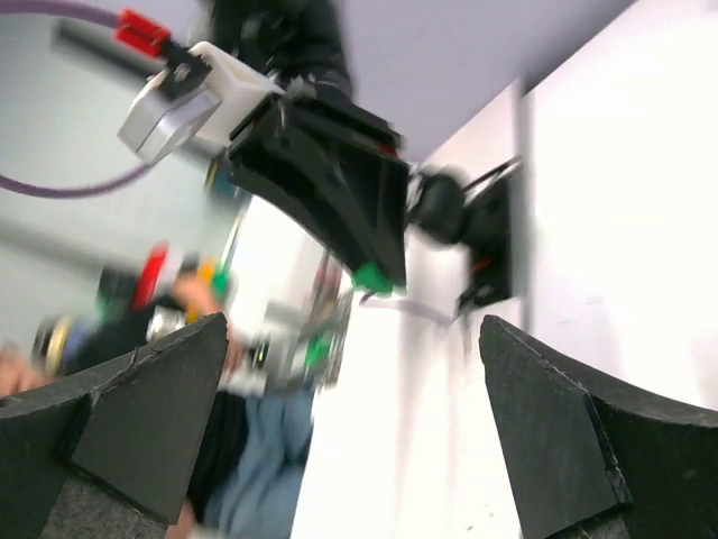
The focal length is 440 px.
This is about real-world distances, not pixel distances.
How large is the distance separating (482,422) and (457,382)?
0.284 feet

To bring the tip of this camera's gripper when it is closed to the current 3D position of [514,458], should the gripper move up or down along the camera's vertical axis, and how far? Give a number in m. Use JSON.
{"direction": "down", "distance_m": 0.031}

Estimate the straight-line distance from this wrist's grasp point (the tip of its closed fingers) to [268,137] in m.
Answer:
0.142

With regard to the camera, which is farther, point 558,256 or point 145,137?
point 558,256

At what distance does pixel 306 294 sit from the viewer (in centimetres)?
247.6

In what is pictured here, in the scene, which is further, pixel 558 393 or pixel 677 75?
pixel 677 75

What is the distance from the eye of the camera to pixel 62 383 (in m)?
0.086

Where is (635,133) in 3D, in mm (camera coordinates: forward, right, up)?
(481, 295, 148)

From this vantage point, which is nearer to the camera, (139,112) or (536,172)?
(139,112)

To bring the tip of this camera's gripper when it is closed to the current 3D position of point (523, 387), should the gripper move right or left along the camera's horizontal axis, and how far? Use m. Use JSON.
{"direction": "right", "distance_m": 0.043}

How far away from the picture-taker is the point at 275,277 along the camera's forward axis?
2.478 meters

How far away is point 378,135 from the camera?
0.276m

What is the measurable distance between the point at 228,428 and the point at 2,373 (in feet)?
1.717

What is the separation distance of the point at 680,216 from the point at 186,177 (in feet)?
8.779

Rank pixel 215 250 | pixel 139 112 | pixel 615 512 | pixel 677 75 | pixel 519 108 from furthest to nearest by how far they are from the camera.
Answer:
pixel 215 250 > pixel 519 108 > pixel 677 75 > pixel 139 112 > pixel 615 512

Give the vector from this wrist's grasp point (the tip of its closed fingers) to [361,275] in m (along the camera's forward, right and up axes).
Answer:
(0.127, 0.002, 0.013)

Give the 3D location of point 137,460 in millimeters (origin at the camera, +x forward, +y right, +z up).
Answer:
(92, -49, -41)

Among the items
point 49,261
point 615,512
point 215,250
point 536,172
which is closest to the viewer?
point 615,512

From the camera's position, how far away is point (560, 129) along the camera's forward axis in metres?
0.597

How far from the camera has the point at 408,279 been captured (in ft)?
2.751

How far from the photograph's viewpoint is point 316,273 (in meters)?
2.476

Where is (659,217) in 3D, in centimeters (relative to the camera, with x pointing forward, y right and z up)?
(41.8, 27.9, 4.8)

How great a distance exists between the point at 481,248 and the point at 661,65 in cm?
28.8

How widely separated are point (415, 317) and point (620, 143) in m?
0.407

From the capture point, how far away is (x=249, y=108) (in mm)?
254

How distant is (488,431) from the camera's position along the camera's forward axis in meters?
0.505

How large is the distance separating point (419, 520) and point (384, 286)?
438 mm
